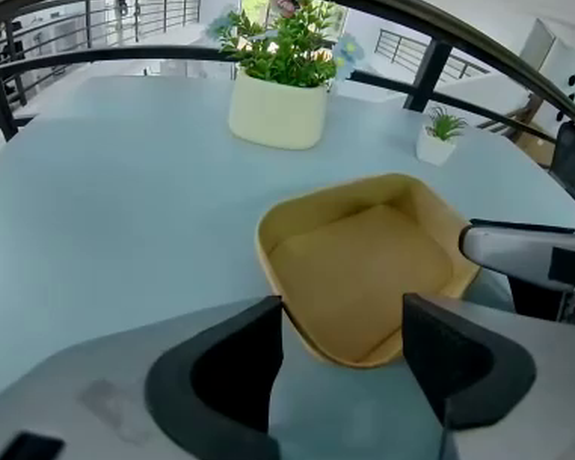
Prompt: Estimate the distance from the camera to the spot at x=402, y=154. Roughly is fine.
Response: About 30 centimeters.

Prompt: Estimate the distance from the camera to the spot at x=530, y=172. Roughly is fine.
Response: About 36 centimeters.

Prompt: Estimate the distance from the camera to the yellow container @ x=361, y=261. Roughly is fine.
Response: About 16 centimeters.

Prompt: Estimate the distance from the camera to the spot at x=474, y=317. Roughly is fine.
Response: About 6 centimeters.

